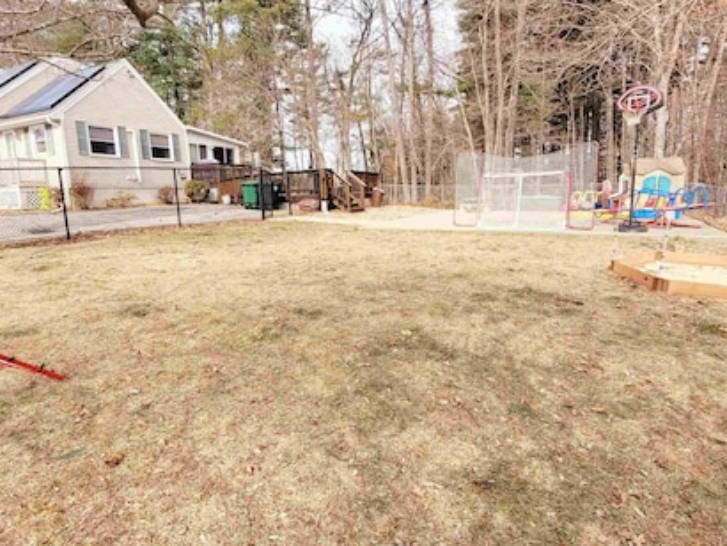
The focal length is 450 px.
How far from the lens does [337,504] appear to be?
181cm

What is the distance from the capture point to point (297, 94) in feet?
66.7

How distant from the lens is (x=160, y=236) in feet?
30.8

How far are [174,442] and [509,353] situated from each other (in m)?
2.17

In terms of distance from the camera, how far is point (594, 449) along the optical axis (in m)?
2.15

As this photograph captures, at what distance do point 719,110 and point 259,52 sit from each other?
17572 mm

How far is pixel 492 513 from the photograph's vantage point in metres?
1.77

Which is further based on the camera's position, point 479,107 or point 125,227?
point 479,107

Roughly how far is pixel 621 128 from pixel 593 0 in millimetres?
8060

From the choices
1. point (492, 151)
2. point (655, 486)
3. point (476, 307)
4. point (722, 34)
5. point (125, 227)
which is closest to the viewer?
point (655, 486)

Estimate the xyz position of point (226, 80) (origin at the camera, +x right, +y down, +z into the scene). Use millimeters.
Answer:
(-6064, -8531, 19434)

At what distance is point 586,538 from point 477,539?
383 mm

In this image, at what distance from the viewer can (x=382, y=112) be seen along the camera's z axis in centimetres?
2345

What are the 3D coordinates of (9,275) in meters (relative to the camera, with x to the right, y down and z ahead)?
(-4.58, 0.02, 5.77)

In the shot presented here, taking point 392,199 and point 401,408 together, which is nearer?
point 401,408

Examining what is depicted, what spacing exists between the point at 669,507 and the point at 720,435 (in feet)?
2.44

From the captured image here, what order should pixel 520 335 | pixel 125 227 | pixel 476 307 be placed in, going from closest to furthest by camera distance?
pixel 520 335, pixel 476 307, pixel 125 227

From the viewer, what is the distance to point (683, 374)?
2.87m

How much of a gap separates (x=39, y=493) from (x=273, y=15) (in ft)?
62.7

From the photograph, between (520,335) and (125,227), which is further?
(125,227)

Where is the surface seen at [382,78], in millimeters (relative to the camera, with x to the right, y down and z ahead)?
(894, -9511, 21583)

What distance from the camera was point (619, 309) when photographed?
4100mm

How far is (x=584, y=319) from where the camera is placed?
12.5ft
